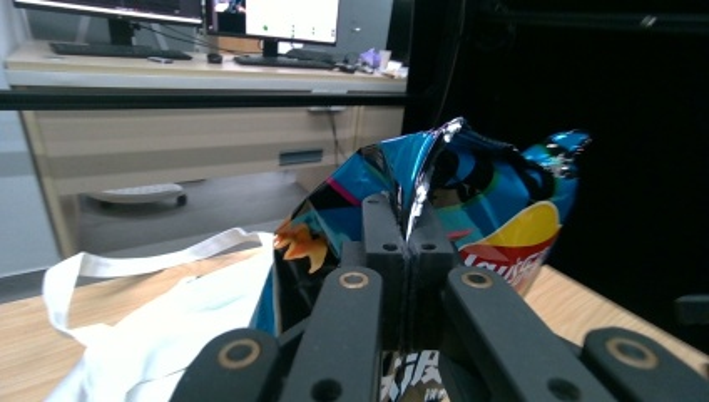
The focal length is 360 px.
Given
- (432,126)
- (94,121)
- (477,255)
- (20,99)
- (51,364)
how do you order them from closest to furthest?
1. (477,255)
2. (51,364)
3. (20,99)
4. (94,121)
5. (432,126)

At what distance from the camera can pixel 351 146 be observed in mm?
1708

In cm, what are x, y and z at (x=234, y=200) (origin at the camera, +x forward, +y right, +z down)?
(191.1, -63.2, -0.6)

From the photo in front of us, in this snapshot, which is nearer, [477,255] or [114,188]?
[477,255]

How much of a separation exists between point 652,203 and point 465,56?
31.90 inches

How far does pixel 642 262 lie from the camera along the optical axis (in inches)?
45.13

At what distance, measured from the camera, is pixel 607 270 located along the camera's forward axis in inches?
48.63

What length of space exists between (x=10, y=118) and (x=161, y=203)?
0.808m

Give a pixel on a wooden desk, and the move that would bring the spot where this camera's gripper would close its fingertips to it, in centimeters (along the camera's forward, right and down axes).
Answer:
(168, 133), offset (117.7, -67.7, -25.1)

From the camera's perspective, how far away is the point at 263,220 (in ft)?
5.815

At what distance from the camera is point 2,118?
1018 millimetres

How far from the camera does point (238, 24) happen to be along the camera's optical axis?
1.576m

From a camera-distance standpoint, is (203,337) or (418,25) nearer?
(203,337)

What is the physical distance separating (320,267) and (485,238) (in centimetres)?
6.5

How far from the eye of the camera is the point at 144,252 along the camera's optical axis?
1.427m

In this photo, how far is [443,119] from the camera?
1485mm

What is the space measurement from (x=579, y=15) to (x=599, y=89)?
23.9 cm

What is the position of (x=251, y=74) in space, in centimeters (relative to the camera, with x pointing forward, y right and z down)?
(127.8, -36.4, -44.7)
